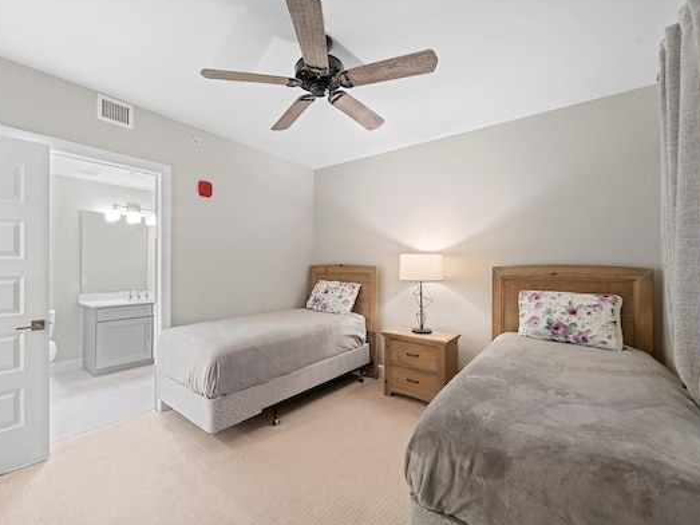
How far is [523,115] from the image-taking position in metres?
2.97

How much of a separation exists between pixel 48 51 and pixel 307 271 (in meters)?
3.18

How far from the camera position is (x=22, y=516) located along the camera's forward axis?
1.62 meters

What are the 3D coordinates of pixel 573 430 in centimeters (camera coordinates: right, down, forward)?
(74, 56, 115)

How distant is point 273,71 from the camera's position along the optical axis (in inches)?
87.1

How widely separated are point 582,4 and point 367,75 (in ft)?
3.69

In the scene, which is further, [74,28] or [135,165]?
[135,165]

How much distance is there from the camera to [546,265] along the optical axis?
9.43 feet

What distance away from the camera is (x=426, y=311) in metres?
3.57

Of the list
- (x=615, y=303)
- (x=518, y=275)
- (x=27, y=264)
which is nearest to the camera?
(x=27, y=264)

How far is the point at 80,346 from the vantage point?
3878 millimetres

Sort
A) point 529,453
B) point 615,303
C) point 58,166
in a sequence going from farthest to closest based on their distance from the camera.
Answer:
point 58,166 → point 615,303 → point 529,453

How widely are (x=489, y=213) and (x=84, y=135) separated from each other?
3.47m

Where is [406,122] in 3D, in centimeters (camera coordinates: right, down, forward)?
(51, -130, 305)

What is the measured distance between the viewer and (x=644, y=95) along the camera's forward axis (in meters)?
2.50

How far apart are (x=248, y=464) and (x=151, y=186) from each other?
13.3ft

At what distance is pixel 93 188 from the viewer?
4093 millimetres

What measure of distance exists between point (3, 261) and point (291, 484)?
2197mm

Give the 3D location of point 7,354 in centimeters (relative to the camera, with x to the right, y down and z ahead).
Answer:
(-211, 56, 192)

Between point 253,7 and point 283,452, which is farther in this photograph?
point 283,452

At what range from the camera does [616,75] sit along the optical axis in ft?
7.76

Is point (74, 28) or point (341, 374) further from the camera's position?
point (341, 374)

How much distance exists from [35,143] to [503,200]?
362 centimetres
